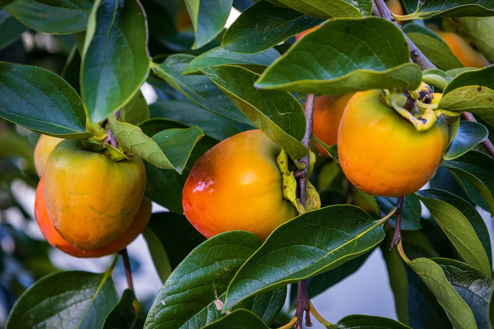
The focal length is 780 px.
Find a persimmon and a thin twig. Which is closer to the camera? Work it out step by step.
Persimmon: pixel (94, 252), depth ≈ 57.1 cm
Thin twig: pixel (397, 222), depth ≈ 51.2 cm
Depths: 51.2 < 57.1
Answer: thin twig
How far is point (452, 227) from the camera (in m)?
0.51
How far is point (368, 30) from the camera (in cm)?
41.8
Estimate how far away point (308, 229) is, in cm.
47.0
